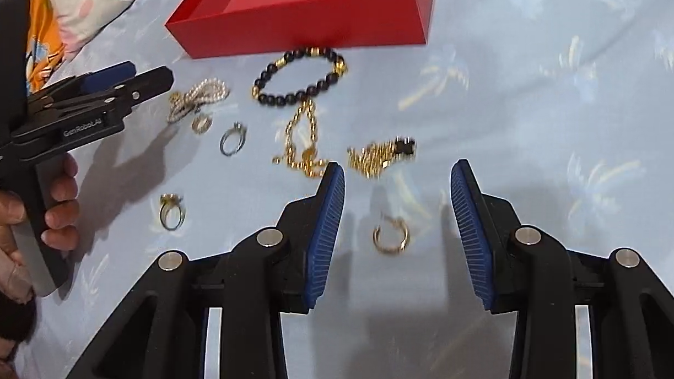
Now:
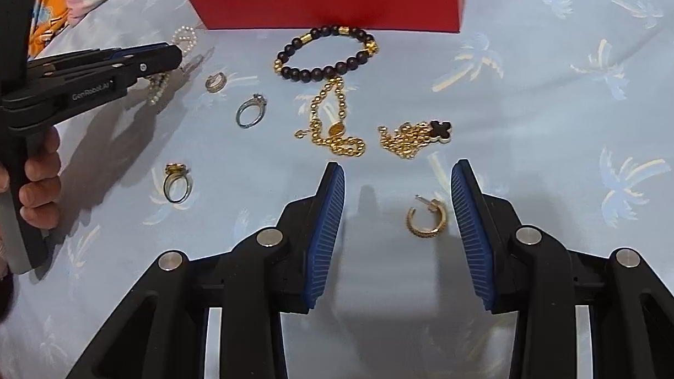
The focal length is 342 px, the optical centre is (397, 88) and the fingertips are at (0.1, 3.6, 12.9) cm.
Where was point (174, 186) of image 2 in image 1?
[169, 215]
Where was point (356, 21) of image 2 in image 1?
[328, 41]
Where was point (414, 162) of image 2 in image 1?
[380, 181]
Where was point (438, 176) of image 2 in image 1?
[402, 193]
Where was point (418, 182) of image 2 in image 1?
[383, 200]
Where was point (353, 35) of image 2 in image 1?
[324, 56]
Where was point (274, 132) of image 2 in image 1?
[253, 159]
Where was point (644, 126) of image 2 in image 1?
[617, 127]
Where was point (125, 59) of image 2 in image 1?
[116, 91]
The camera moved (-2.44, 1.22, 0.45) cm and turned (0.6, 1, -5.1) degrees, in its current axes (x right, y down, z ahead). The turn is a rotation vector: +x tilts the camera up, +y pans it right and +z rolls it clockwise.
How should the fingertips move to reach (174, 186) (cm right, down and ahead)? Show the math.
Same point in image 1: (169, 215)
Lens distortion: too large to triangulate
Estimated depth: about 17.0 cm
Right of the camera: about -13.6 cm
Down from the camera: about 6.0 cm
From the fingertips = (right, down, depth) - fingertips = (-13.6, 6.0, 17.0) - (0.1, 3.6, 12.9) = (-13.7, 2.4, 4.1) cm
Between the fingers? no
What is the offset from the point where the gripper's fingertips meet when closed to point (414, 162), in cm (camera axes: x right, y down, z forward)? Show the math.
Same point in image 1: (380, 181)
Lens distortion: small
With the camera's turn undone = (380, 181) rotated by (-0.6, -1, 5.1) degrees = (366, 183)
Shift in x = 366 - 414 = -48 px
Pixels from centre = 366 - 397 = -31 px
Depth = (focal length * move right - pixels from centre * move ahead) / shift = (342 * (-2.44) - (-31) * 0.45) / (-48) = (-834.48 - (-13.95)) / (-48) = -820.53 / (-48) = 17.1 cm
Right of the camera = (x - centre x) * depth / focal length = (414 - 397) * 17.1 / 342 = 0.9 cm
Down from the camera = (y - centre y) * depth / focal length = (162 - 88) * 17.1 / 342 = 3.7 cm
From the fingertips = (right, down, depth) - fingertips = (0.9, 3.7, 17.1) - (0.1, 3.6, 12.9) = (0.8, 0.1, 4.2) cm
Between the fingers? no
